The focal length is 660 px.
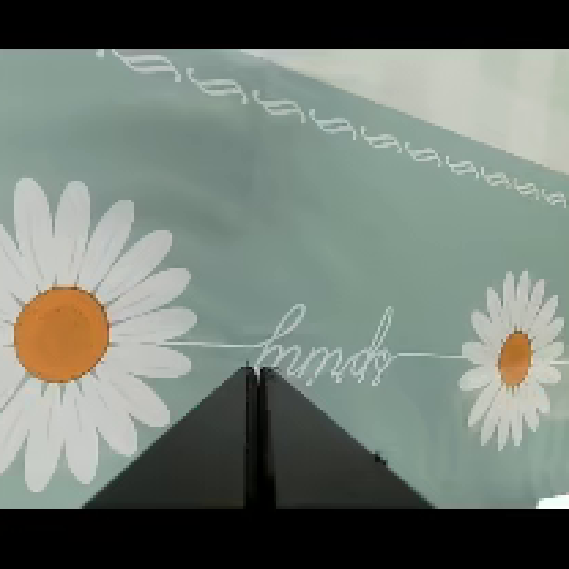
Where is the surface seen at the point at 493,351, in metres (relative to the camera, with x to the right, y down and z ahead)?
(0.137, 0.044, 0.433)

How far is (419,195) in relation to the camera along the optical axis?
377 millimetres

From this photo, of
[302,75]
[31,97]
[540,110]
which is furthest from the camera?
[540,110]

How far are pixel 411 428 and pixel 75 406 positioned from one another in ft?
0.68

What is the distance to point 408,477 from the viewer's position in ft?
1.28

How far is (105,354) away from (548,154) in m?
0.34

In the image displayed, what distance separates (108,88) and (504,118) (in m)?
0.27

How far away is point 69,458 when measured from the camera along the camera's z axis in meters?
0.26

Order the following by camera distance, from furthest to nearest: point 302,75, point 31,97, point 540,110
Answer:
point 540,110 → point 302,75 → point 31,97

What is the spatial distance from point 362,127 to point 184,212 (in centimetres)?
11.6

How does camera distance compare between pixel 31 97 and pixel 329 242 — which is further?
pixel 329 242

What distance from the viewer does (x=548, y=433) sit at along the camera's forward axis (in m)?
0.48

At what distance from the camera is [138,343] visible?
0.903ft

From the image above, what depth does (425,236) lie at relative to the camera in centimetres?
38.3

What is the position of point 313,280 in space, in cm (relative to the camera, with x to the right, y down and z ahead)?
(1.4, -0.2, 33.3)

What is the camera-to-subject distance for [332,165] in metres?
0.33

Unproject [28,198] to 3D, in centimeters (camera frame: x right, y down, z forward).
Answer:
(-9.5, -3.2, 24.3)

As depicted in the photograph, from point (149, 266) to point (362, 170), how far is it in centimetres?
13.3

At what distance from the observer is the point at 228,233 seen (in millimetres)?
299

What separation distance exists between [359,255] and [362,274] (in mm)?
11

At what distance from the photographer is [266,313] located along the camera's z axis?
31.6 centimetres

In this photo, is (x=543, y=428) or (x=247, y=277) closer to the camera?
(x=247, y=277)

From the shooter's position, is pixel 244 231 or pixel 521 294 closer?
pixel 244 231
